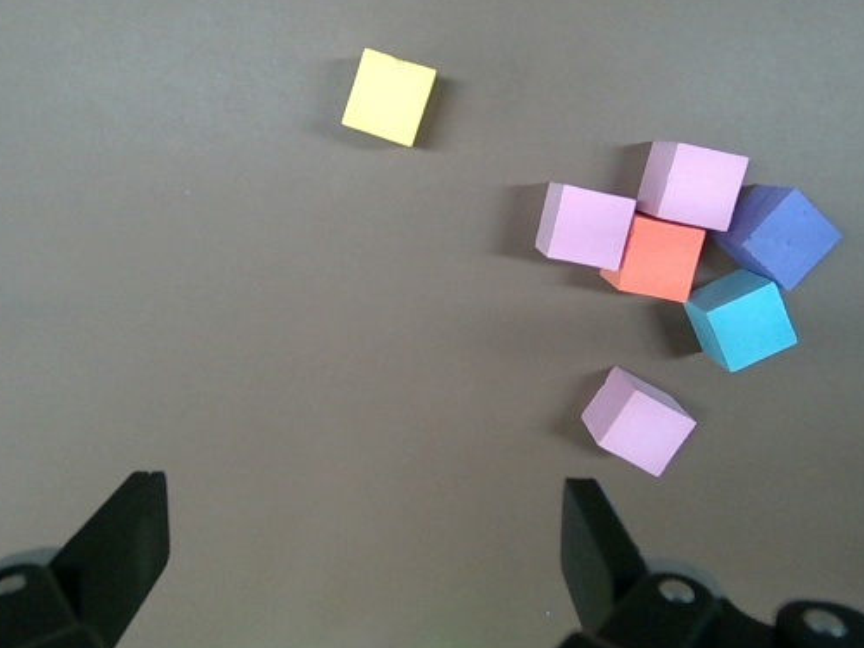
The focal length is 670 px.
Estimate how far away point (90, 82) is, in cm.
58.7
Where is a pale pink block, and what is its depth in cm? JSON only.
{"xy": [584, 225], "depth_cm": 54.0}
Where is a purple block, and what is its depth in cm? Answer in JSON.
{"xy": [780, 235], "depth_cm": 54.2}
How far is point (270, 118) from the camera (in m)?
0.591
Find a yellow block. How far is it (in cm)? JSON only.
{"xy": [389, 95], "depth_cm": 53.0}
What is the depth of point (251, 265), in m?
0.615
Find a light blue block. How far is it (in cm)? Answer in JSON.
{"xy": [738, 317], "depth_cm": 55.6}
